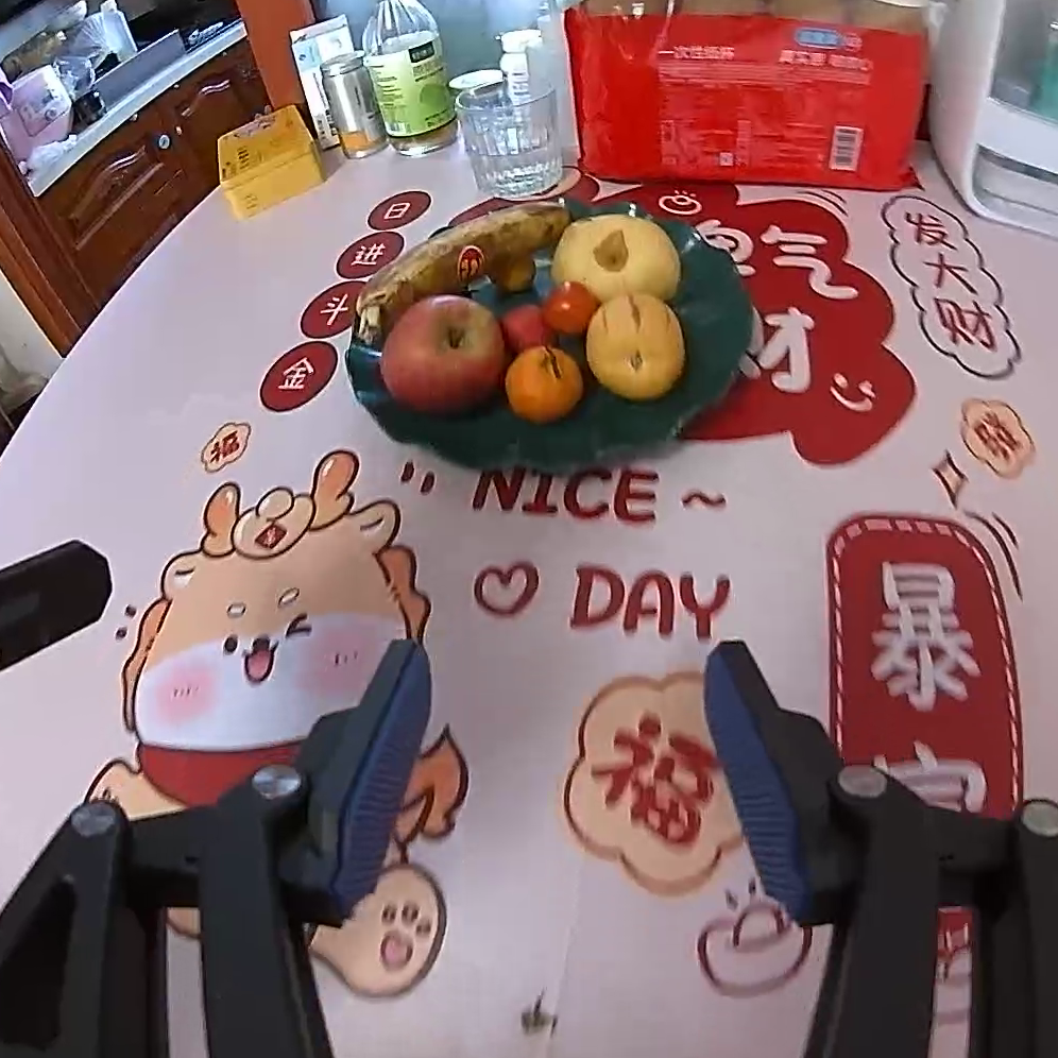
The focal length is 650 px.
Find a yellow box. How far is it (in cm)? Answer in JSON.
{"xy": [272, 135], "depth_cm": 57.6}
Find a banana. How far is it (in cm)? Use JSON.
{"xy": [478, 245], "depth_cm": 36.1}
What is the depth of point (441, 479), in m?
0.339
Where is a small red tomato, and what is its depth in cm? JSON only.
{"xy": [566, 308], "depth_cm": 33.7}
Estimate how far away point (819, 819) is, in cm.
7.3
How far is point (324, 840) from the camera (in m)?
0.070
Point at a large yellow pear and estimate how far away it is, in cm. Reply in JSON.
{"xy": [619, 255], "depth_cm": 35.3}
